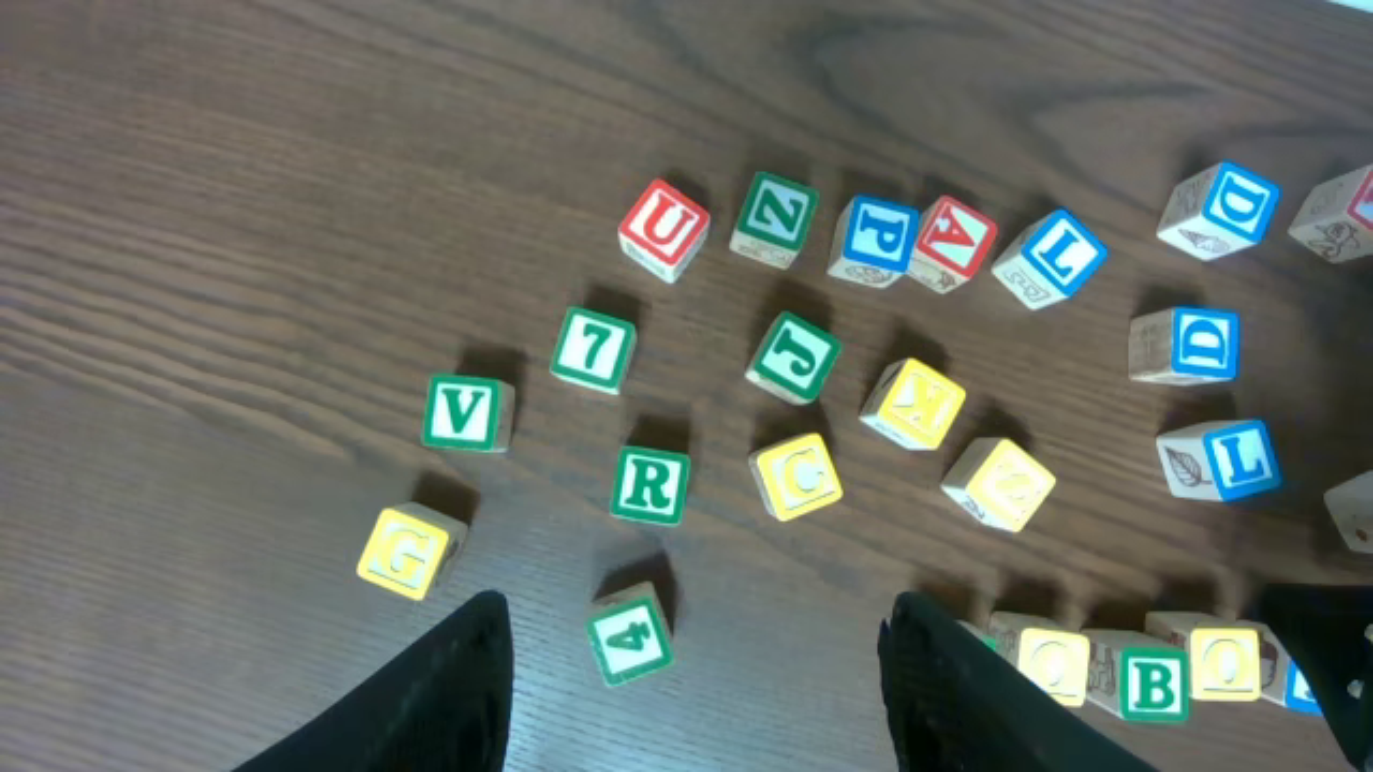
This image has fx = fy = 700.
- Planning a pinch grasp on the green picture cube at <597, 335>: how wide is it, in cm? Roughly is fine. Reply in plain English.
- Just about 3 centimeters.
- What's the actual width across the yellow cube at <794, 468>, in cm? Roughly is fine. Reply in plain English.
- About 3 centimeters.
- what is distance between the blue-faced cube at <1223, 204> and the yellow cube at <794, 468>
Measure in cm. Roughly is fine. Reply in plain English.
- 23 centimeters or so.
